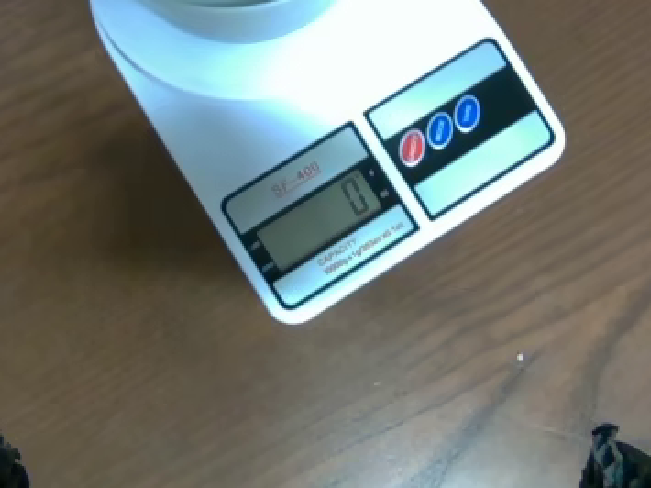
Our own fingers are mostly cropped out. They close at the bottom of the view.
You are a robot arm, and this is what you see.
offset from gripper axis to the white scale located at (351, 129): right by 0.020 metres; up by 0.012 metres
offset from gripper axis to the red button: right by 0.047 metres; up by 0.004 metres
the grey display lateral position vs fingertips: right by 0.017 metres
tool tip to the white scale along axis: 0.185 metres
